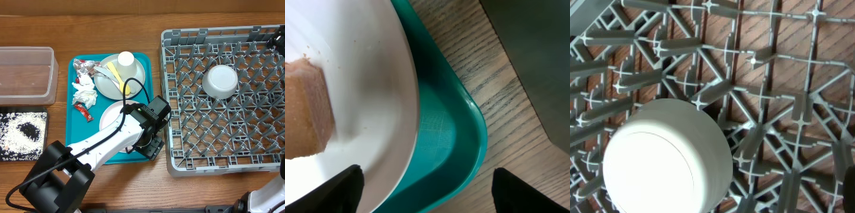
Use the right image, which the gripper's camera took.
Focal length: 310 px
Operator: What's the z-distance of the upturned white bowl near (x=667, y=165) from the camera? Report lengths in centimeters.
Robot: 24.5 centimeters
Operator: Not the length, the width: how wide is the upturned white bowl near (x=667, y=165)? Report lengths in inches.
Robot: 4.5 inches
